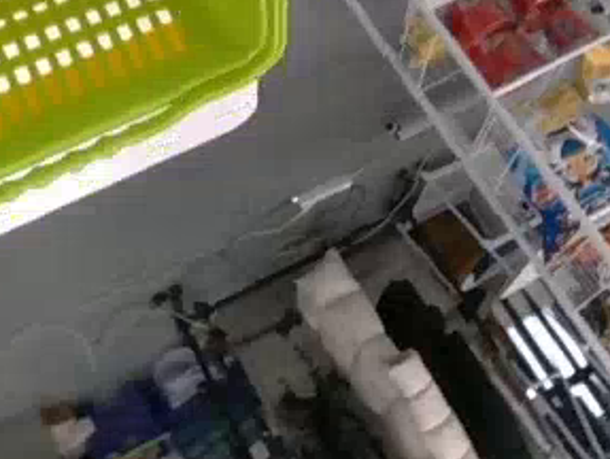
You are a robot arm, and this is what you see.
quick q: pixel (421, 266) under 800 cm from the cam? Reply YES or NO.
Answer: YES
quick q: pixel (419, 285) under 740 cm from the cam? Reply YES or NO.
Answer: YES
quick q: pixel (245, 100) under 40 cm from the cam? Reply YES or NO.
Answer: NO
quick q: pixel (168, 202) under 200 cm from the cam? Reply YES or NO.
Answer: NO
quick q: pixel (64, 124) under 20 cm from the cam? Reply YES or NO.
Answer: NO
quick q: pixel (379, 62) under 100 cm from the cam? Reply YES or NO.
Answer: NO
